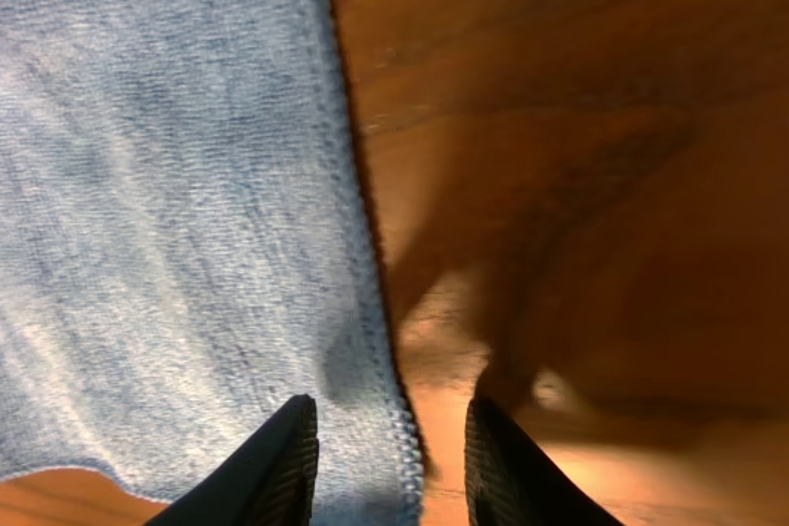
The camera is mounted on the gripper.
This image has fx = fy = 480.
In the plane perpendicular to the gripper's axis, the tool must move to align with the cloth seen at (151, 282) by 55 mm left and 21 mm up.
